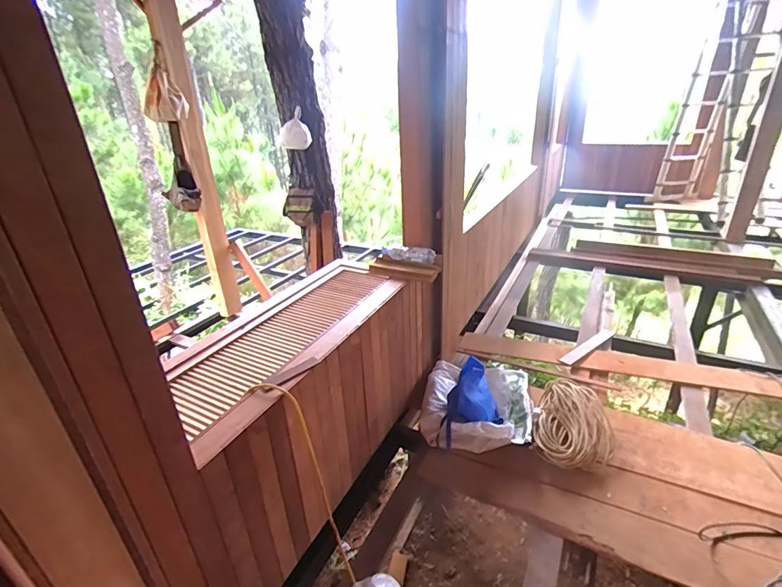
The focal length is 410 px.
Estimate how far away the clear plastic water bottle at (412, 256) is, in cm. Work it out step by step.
Edges: (381, 250), (435, 257)
Real size ≈ 23.4 cm
Size in the image = √((435 - 381)² + (257 - 250)²) = 54 px
Distance from the camera = focal length · real size / size in the image = 410 · 23.4 / 54 = 177.7 cm
